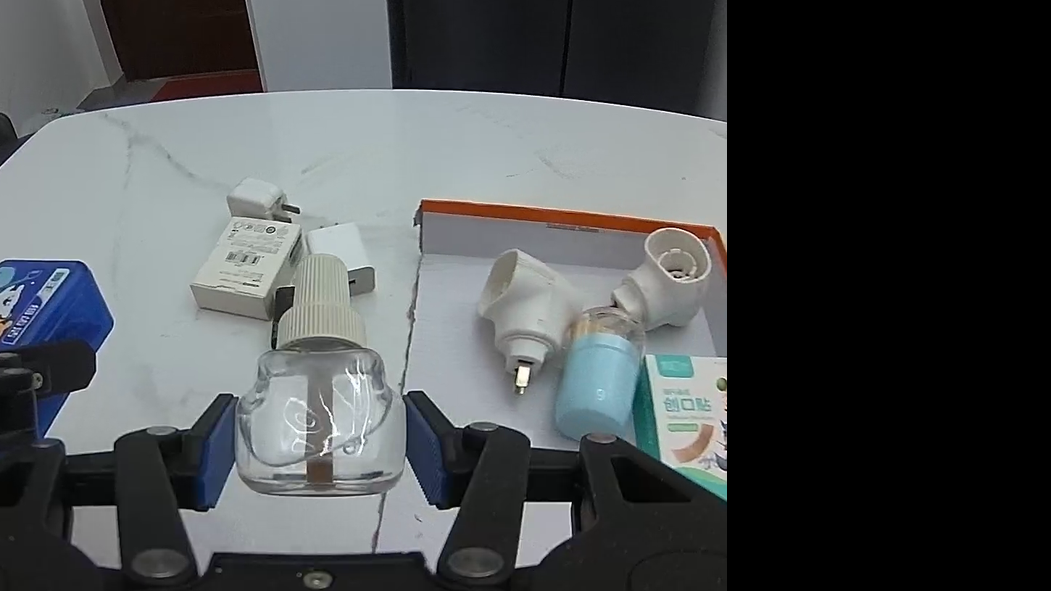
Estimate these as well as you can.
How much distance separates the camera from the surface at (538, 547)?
256 mm
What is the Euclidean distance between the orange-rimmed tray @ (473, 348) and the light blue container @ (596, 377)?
91 mm
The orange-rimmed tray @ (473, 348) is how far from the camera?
349 mm
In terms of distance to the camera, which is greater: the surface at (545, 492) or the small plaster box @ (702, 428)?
the small plaster box @ (702, 428)
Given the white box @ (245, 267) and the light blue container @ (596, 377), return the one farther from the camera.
the white box
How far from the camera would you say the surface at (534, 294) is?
312 mm
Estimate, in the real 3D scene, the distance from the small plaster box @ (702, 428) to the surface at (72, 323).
318 mm
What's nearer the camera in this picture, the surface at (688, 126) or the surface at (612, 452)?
the surface at (612, 452)
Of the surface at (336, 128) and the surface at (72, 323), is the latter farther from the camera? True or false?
false
